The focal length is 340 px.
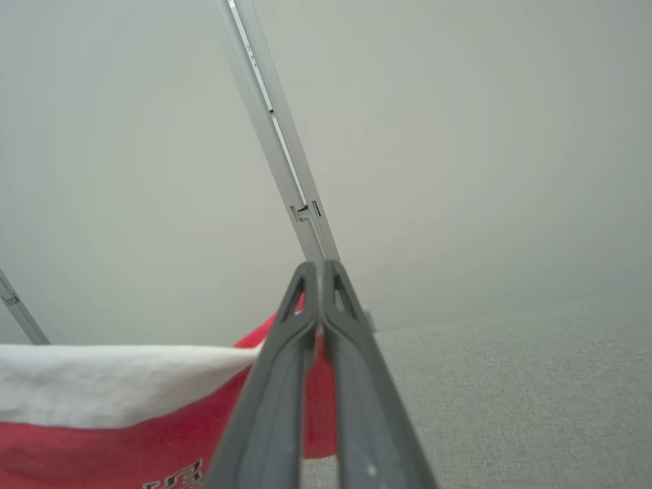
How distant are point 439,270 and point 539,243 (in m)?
0.176

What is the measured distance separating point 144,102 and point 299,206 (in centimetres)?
33.6

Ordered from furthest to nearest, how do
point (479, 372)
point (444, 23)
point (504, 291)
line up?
point (504, 291)
point (444, 23)
point (479, 372)

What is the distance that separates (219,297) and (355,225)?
347 mm

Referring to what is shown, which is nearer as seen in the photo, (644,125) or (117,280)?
(644,125)

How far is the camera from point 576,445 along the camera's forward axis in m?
0.236

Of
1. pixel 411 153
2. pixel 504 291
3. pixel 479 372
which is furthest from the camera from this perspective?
pixel 504 291

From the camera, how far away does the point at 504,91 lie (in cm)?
51.1

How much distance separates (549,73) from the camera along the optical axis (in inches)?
19.43

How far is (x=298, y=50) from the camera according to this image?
20.39 inches

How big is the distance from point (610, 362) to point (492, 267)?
370 millimetres

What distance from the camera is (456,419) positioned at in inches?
11.13

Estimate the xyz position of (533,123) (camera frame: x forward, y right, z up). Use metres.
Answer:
(0.526, 0.320, 0.186)

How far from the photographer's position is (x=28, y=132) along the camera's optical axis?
621 mm

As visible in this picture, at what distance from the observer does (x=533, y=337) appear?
350 millimetres

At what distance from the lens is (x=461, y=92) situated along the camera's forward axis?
51.8cm

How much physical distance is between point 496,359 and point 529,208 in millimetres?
358

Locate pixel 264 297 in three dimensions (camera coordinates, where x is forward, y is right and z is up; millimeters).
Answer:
(725, -133, -116)

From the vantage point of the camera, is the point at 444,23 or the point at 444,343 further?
the point at 444,23

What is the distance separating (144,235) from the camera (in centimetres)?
68.9

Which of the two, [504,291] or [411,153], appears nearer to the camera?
[411,153]

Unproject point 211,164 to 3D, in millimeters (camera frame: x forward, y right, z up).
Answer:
(609, -211, 149)

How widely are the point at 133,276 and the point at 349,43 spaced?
2.129 feet
